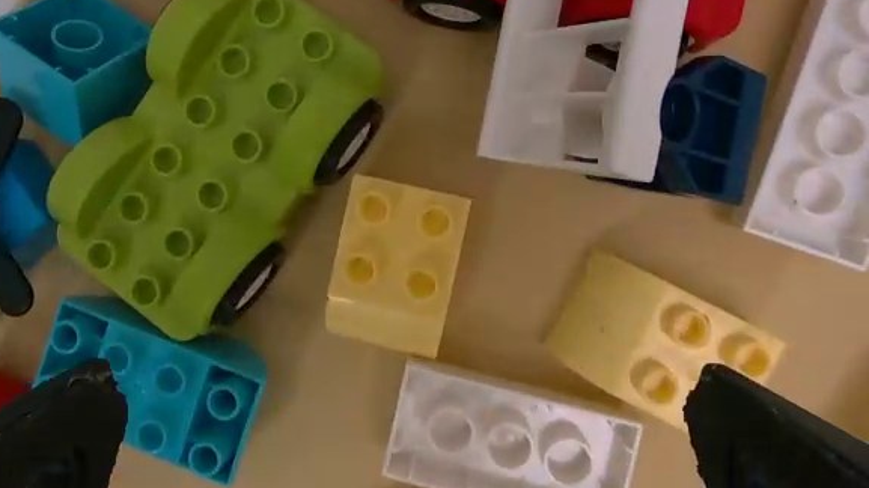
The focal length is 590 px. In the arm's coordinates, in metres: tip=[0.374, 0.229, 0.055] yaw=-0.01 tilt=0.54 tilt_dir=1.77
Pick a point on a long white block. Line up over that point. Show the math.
Long white block: at (832, 124)
Spot straight below the gripper: (430, 330)
Offset right in the picture ≈ 0.105 m
Offset up in the picture ≈ 0.053 m
Picture right, in the arm's axes = (cos(yaw), sin(yaw)) = (cos(-0.01), sin(-0.01)) = (1.000, -0.010)
Picture up, in the arm's axes = (-sin(yaw), cos(yaw)) = (0.010, 1.000)
Move = offset right * picture right + offset up * picture up = 0.105 * (1.000, -0.010) + 0.053 * (0.010, 1.000) = (0.106, 0.052) m
New position = tip + move = (0.374, 0.229) + (0.106, 0.052) = (0.480, 0.281) m
Distance to move = sqrt(0.106^2 + 0.052^2) = 0.118 m
Already lined up (within 0.02 m)? 0.118 >= 0.02, so no
